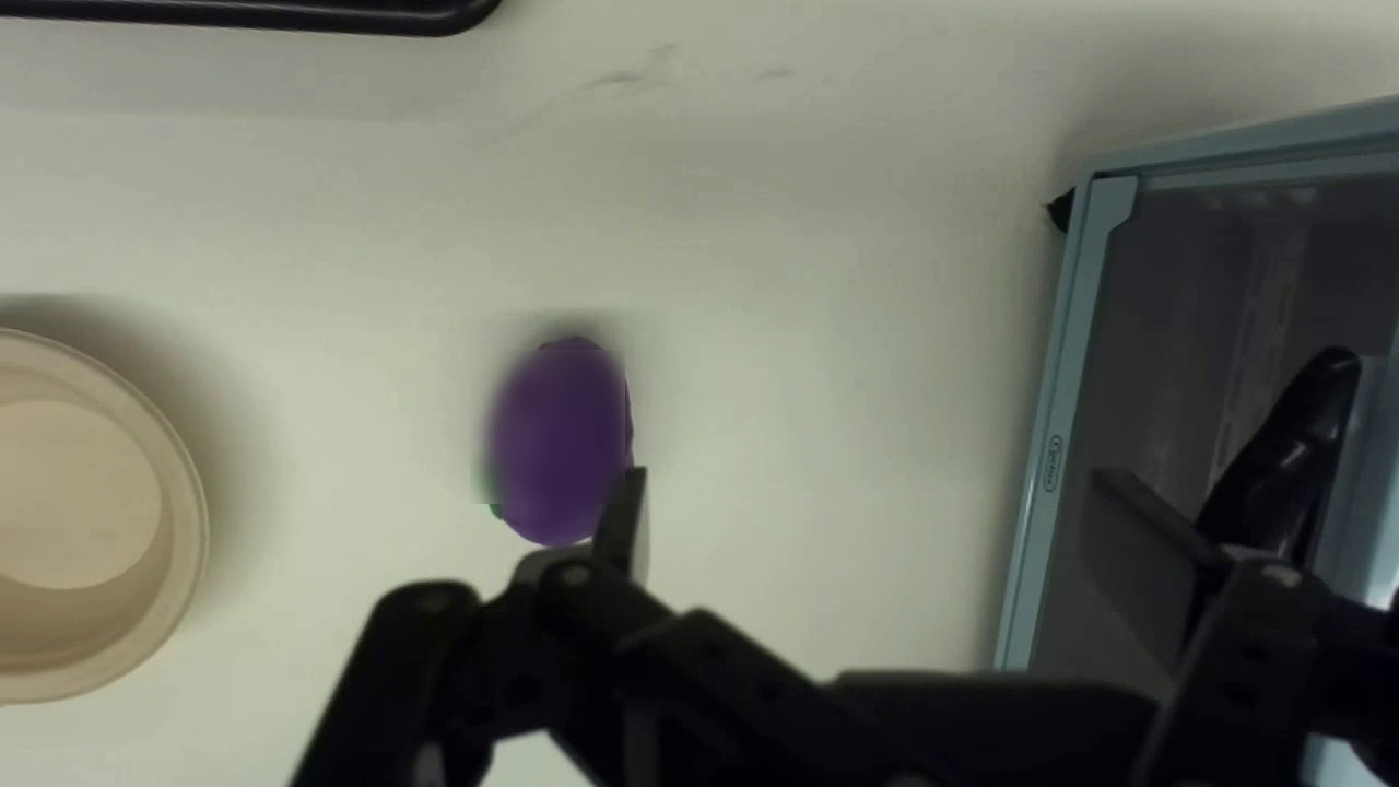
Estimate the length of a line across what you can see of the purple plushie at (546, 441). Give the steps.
Physical span ≈ 5.7 cm
Endpoints: (489, 441), (631, 441)
Apparent span = 631 - 489 = 142 px
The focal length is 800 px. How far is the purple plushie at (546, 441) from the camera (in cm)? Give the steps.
Depth = focal length · physical span / apparent span = 800 · 5.7 / 142 = 32.1 cm
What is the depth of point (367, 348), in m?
0.361
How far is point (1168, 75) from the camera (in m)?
0.377
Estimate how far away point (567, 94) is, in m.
0.350
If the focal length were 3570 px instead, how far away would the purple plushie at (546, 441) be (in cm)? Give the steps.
Depth = focal length · physical span / apparent span = 3570 · 5.7 / 142 = 143.3 cm
